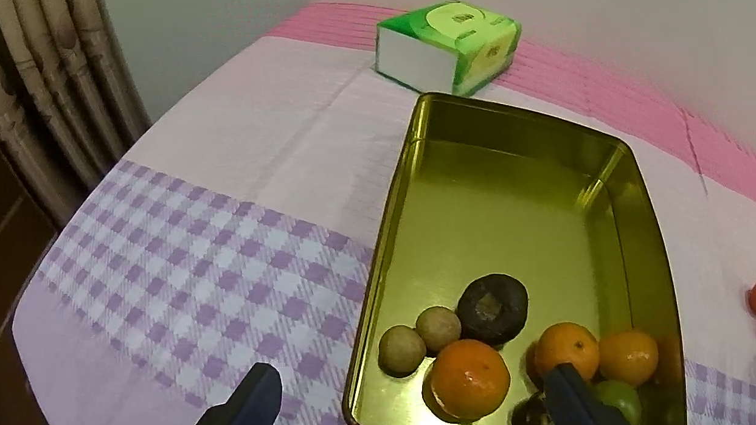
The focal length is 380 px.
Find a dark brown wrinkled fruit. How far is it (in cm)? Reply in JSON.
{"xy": [492, 309], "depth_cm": 19.8}
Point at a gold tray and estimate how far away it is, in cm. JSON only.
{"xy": [539, 199], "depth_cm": 27.6}
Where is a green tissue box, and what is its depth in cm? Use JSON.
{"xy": [451, 48], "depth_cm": 28.4}
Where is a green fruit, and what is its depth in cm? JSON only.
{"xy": [613, 394], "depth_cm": 17.0}
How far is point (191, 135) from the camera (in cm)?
28.8
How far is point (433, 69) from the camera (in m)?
0.309
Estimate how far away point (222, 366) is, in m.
0.191
